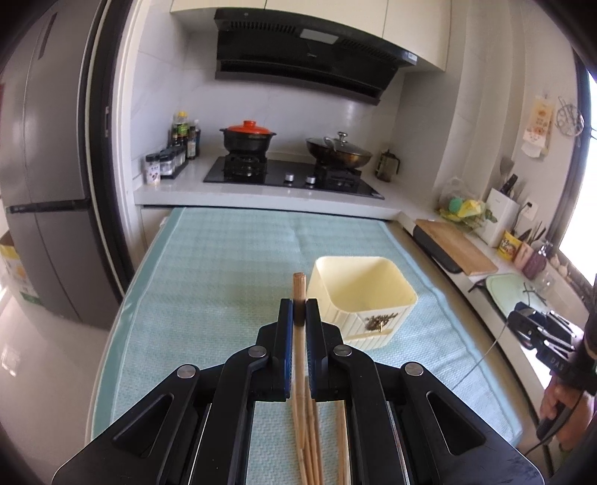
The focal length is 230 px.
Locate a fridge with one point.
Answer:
[40,186]

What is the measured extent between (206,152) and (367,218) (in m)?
0.922

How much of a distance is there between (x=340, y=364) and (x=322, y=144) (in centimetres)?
97.0

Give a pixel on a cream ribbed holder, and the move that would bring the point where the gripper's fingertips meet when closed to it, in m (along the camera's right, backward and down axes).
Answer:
(363, 298), offset (0.143, -0.337, 0.075)

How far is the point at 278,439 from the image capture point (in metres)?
0.235

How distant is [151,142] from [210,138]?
43.1cm

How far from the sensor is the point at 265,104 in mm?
1062

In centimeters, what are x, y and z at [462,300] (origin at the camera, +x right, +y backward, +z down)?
(49.9, -54.8, 15.9)

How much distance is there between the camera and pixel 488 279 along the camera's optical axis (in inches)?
20.38

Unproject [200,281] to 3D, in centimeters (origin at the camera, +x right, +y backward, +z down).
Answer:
(-20.8, -46.4, 7.3)

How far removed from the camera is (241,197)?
74.1 cm

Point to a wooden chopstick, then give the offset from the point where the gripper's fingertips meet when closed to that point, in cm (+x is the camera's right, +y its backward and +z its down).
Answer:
(298, 335), offset (0.1, 1.2, 1.3)

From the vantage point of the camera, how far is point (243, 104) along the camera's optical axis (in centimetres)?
103.8

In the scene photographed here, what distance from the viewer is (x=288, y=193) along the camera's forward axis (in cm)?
80.1

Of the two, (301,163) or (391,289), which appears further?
(301,163)

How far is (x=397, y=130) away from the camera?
1.176 metres

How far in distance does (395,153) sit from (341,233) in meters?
0.843

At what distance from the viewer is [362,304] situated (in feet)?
1.557

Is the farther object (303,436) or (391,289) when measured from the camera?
(391,289)

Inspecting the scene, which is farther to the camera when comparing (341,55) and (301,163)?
(301,163)
